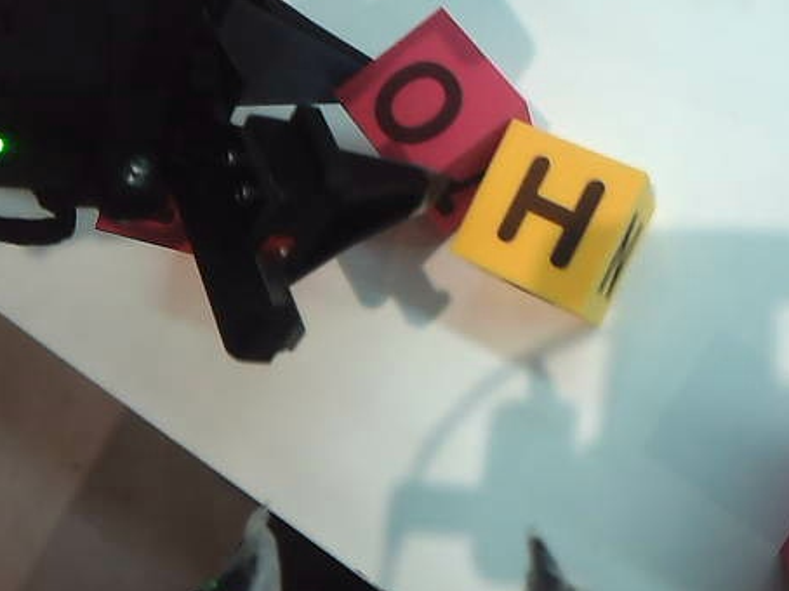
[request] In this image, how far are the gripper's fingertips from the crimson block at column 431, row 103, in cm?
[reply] 19.4
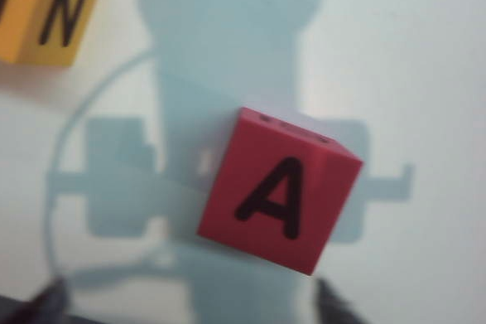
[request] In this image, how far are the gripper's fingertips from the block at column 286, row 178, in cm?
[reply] 6.6
